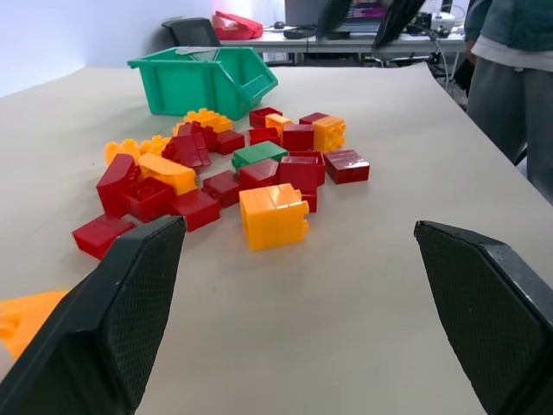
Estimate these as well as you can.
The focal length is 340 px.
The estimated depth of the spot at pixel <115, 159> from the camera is 29.0 cm.
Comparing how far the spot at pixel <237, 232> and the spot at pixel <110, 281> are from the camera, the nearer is the spot at pixel <110, 281>.
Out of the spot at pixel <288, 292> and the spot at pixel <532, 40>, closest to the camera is the spot at pixel <288, 292>.
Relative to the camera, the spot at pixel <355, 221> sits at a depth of 26.4 cm.
